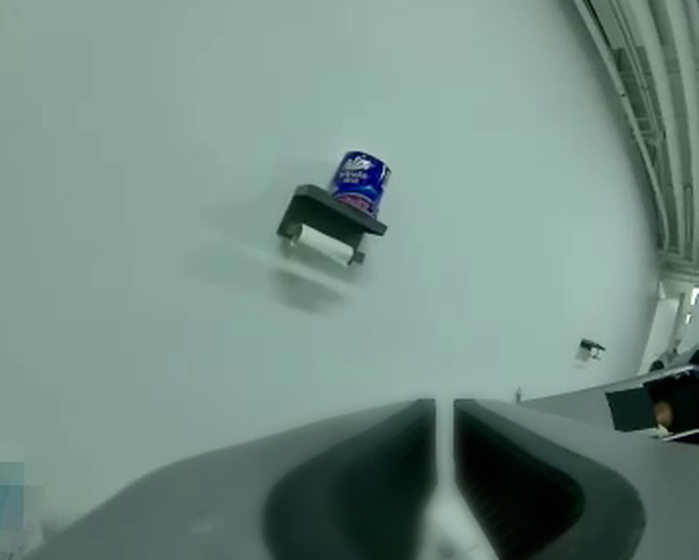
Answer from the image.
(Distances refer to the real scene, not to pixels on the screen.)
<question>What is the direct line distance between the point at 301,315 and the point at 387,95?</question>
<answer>52.2cm</answer>
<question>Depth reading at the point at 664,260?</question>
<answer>255.6cm</answer>
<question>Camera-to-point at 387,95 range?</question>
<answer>60.6cm</answer>
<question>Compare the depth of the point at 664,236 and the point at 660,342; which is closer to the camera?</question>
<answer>the point at 664,236</answer>
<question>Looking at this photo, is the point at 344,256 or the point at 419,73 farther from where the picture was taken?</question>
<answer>the point at 419,73</answer>
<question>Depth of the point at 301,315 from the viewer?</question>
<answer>63.1cm</answer>
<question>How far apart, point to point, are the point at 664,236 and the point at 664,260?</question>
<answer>96.5cm</answer>
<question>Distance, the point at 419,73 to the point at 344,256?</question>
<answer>50.2cm</answer>
